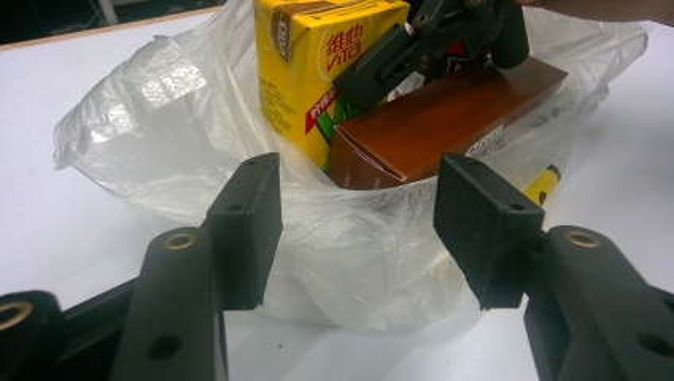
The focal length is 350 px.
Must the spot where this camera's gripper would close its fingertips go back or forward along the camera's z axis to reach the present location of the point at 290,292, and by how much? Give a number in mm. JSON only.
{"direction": "forward", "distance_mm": 52}

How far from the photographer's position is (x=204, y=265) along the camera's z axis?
0.217 ft

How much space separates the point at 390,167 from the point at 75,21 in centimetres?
198.7

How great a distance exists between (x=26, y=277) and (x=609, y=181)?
1.202ft

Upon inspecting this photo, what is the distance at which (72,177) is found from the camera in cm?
21.3

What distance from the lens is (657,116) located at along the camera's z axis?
1.081 feet

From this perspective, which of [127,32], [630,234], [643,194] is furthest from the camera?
[127,32]

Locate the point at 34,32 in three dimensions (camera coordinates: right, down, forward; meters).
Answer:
(-1.250, -0.656, 1.417)

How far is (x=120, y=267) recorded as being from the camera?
0.572 feet

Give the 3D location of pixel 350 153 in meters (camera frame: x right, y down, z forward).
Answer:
(0.007, -0.019, 0.176)

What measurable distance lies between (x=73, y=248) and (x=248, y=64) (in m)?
0.14

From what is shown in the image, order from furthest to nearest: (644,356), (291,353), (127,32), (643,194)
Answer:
(127,32), (643,194), (291,353), (644,356)

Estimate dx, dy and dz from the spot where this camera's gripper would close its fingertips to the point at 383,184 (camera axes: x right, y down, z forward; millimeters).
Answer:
(18, 2, 58)

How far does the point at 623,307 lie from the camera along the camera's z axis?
0.179ft

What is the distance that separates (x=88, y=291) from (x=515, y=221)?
0.19m

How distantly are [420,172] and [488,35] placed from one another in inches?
3.50

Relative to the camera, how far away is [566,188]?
24.4 cm

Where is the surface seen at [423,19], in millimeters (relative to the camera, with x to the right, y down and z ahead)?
(41, -82, 165)

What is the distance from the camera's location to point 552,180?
0.720 ft

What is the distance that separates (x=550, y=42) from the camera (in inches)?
10.61

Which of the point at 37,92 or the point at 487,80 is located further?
the point at 37,92

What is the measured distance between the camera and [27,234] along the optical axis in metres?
0.18

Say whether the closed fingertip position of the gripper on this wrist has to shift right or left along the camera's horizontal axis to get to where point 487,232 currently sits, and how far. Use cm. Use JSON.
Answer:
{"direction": "right", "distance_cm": 2.9}

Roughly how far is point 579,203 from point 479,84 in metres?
0.11

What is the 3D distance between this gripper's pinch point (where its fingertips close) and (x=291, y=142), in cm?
7.6

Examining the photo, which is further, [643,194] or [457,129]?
[643,194]

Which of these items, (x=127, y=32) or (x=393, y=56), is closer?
(x=393, y=56)
